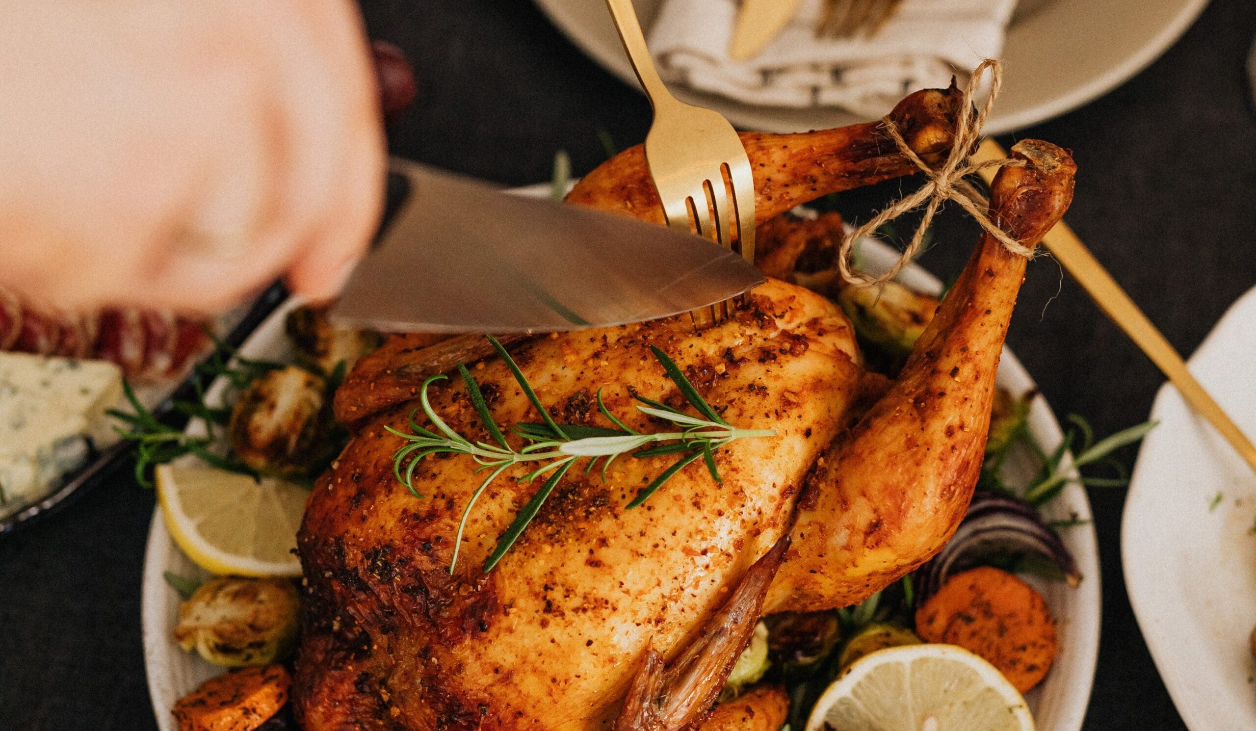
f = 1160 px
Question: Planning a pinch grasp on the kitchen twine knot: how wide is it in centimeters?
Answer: 5.8 centimeters

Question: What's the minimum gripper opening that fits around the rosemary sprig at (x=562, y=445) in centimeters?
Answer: 6.5 centimeters

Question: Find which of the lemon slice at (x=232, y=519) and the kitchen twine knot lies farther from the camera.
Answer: the lemon slice

